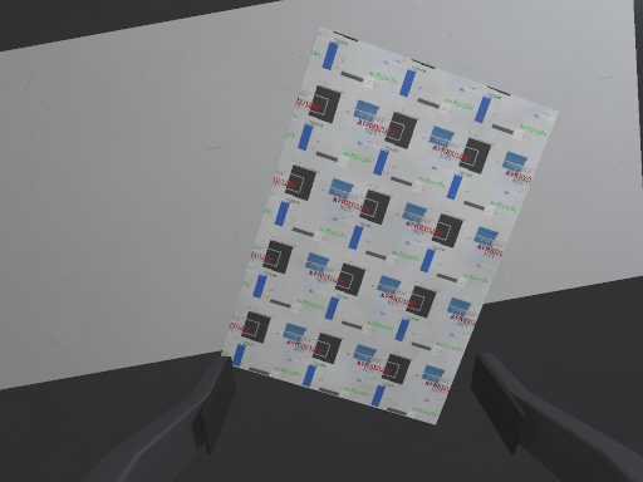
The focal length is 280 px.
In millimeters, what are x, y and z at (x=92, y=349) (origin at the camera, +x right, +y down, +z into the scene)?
(-205, 97, 252)

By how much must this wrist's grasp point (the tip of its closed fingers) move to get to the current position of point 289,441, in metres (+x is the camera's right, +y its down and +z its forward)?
(-0.044, 0.131, 0.141)

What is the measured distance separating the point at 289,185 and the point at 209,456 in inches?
10.38

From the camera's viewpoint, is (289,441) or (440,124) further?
(289,441)

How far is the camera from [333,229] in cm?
24.3

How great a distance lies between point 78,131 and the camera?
23.1 centimetres

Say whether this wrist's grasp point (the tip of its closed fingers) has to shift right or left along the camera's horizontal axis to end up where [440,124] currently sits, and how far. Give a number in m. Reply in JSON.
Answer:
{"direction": "right", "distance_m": 0.085}

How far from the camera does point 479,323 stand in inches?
10.05

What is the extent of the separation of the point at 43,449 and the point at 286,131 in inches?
14.49

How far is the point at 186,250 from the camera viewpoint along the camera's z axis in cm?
24.3

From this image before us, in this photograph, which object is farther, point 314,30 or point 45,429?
point 45,429

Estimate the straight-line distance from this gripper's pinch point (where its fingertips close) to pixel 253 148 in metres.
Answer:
0.19

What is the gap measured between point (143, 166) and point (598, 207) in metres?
0.39

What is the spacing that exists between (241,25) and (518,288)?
1.056 ft

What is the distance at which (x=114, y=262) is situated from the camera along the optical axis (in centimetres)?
24.4

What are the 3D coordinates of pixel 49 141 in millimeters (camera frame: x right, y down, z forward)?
(-224, -82, 232)

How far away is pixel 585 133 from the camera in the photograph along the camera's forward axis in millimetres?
238

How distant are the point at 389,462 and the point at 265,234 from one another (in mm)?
247

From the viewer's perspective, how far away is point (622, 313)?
10.10 inches

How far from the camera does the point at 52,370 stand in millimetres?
254

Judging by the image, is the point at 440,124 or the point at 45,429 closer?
the point at 440,124

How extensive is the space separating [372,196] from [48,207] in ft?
0.90

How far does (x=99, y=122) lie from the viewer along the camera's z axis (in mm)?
231

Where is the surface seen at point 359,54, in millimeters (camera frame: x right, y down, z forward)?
(31, -151, 228)

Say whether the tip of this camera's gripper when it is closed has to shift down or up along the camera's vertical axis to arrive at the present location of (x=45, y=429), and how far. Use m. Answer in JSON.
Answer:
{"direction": "down", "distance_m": 0.117}
